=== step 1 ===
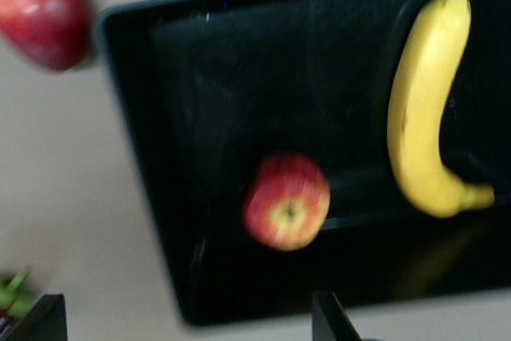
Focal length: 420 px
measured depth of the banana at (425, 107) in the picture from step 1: 311 mm
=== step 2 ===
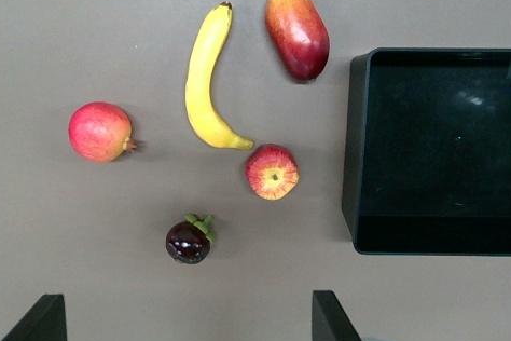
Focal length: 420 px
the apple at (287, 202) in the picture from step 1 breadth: 63 mm
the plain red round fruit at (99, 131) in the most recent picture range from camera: 512 mm
